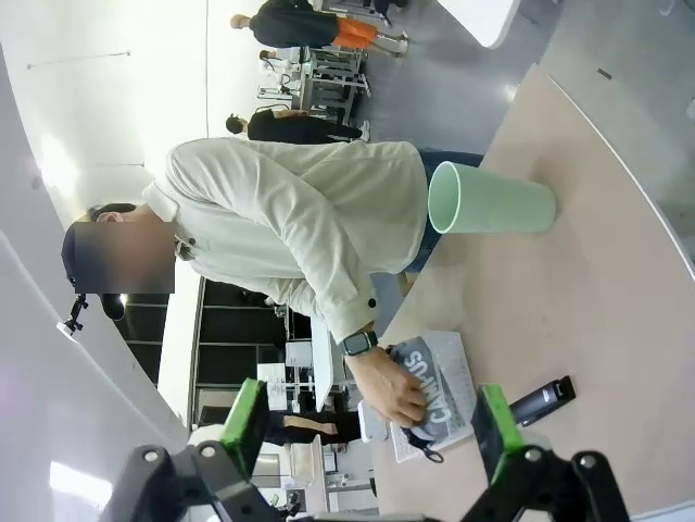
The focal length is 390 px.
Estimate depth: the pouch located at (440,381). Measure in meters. About 0.64 m
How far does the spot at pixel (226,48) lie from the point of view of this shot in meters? About 4.34 m
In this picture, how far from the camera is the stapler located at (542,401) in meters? About 0.43 m
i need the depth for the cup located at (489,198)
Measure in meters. About 0.43 m
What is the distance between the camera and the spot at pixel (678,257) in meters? About 0.29 m
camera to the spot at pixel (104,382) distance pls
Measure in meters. About 2.60 m
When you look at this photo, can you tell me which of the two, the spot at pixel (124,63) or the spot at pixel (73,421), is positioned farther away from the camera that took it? The spot at pixel (124,63)
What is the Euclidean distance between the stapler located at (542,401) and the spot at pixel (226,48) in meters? About 5.28 m
